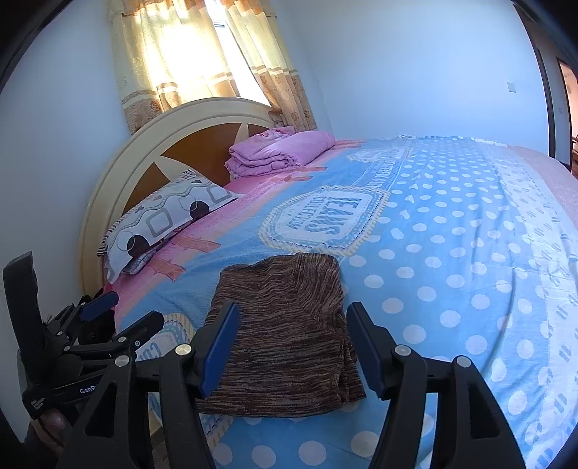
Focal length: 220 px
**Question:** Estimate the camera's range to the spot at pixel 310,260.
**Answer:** 35.6cm

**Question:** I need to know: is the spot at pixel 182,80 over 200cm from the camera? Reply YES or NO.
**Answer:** NO

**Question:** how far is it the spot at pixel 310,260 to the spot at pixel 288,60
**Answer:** 194.0cm

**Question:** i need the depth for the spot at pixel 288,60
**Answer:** 139.5cm

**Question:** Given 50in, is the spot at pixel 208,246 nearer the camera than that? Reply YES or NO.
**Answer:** YES

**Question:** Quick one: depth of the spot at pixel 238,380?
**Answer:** 22.9cm

